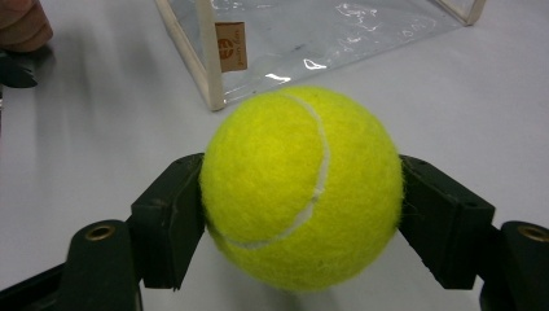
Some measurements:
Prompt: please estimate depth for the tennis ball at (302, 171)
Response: 63 mm.

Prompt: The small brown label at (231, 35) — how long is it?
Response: 30 mm.

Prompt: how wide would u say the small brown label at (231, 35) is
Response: 16 mm.

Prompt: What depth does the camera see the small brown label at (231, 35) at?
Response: 170 mm.

